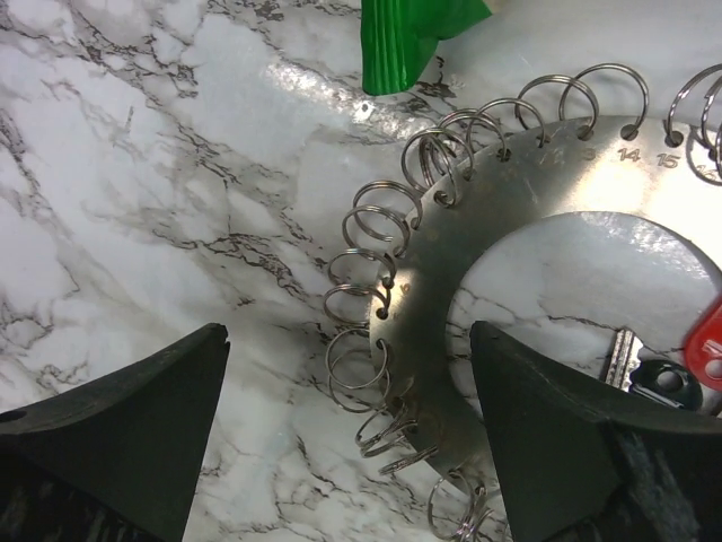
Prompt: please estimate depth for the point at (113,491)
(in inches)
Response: 3 inches.

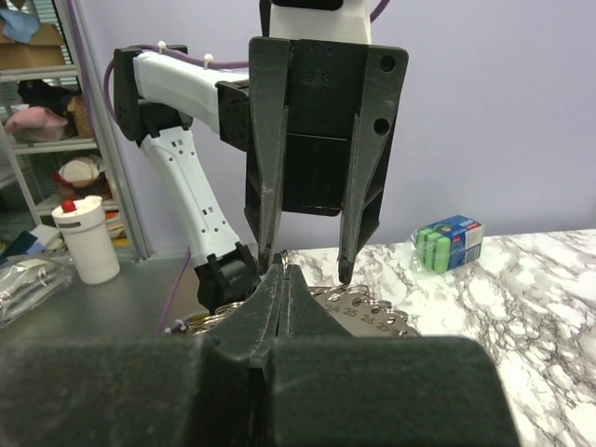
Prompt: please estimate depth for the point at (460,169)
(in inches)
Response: 31 inches.

